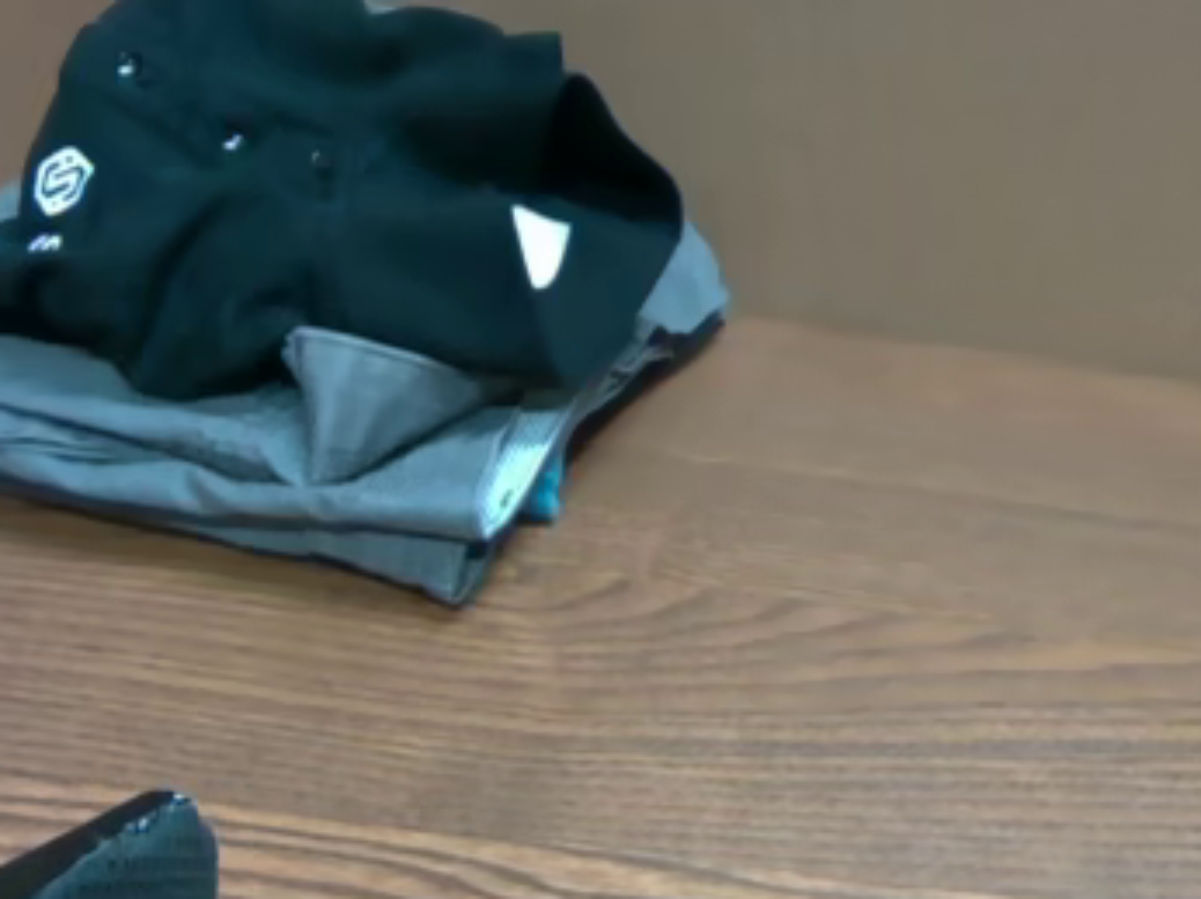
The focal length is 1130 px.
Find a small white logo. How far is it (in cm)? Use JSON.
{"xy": [64, 175], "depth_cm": 38.7}
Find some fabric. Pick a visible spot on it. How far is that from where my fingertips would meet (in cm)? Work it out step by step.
Where the fingertips would meet: at (745, 860), depth ≈ 9.5 cm
Fabric: at (324, 164), depth ≈ 42.6 cm
Forward = object depth − fingertip depth = 42.6 − 9.5 = 33.1 cm
Right of the fingertips ≈ -16.3 cm
Down from the fingertips ≈ -14.6 cm
Distance = √(forward² + right² + down²) = √(33.1² + (-16.3)² + (-14.6)²) = 39.7 cm
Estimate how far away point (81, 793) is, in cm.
29.4
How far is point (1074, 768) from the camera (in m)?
0.35
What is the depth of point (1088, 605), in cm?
42.8
